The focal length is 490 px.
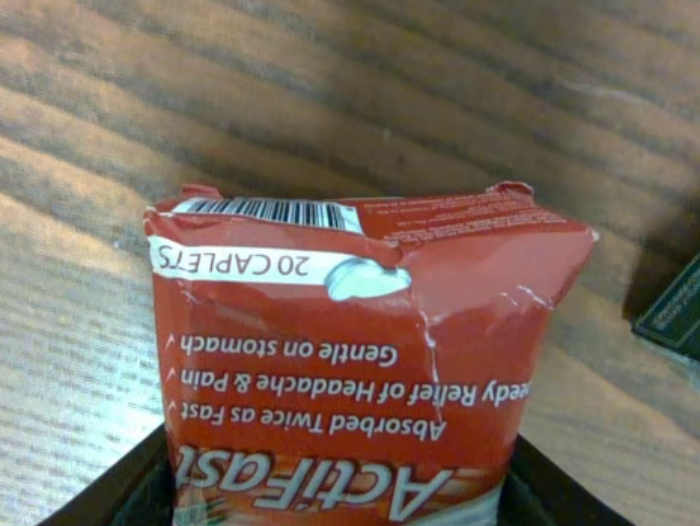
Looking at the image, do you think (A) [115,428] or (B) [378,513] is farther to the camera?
(A) [115,428]

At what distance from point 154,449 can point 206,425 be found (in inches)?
0.44

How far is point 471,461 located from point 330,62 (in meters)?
0.082

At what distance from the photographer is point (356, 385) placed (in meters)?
0.072

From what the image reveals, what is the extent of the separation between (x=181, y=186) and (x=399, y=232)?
0.178 ft

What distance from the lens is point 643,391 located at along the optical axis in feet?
0.398

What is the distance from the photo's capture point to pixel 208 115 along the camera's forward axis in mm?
104

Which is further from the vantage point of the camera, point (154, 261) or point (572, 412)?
point (572, 412)

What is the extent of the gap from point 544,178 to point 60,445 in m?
0.128

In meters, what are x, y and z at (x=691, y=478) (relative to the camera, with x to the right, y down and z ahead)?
(0.085, 0.054, 0.126)

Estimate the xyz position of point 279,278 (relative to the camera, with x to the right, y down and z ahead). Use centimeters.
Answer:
(-1.0, 0.2, 7.1)

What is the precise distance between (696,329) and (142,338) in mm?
118

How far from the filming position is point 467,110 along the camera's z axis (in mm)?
108

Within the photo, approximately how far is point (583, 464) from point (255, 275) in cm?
10.0

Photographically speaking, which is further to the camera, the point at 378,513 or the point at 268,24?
the point at 268,24

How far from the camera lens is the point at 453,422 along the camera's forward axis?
7.3 cm

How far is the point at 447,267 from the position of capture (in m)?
0.072

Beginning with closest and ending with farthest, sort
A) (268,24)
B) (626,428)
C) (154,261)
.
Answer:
(154,261)
(268,24)
(626,428)

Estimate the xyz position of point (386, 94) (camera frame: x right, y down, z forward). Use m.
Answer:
(0.008, -0.036, 0.107)

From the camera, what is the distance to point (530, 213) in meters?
0.083

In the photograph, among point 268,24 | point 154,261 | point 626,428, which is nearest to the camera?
point 154,261

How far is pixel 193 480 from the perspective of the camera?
0.241 ft

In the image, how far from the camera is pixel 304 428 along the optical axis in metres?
0.072
